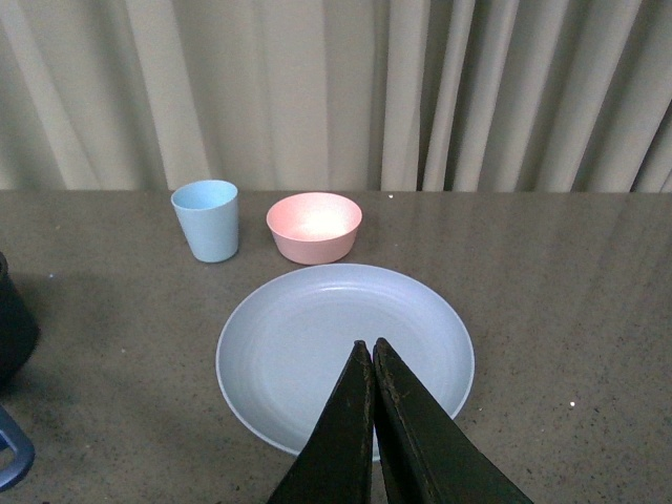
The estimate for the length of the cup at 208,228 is 4.1 in.
